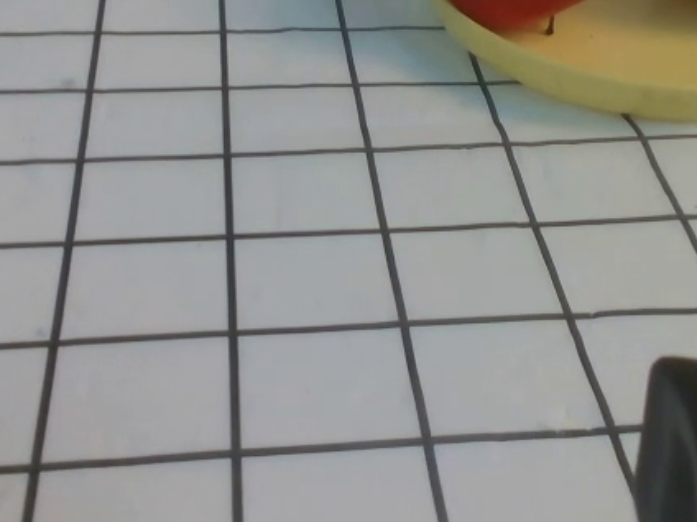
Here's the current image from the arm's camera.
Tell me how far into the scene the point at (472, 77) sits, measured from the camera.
14.5 in.
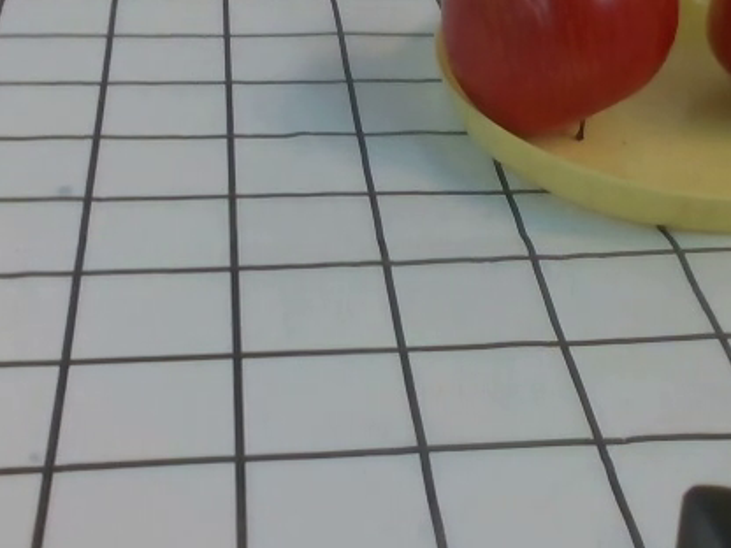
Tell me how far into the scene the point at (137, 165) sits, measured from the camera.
14.7 in.
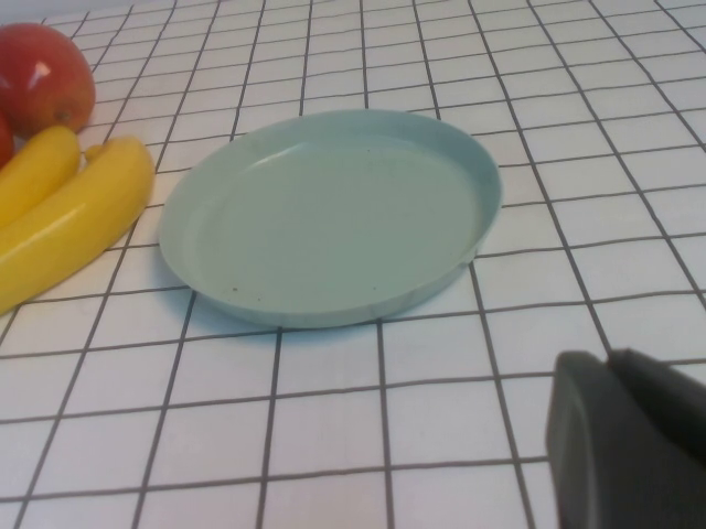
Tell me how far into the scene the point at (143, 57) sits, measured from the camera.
25.0 in.
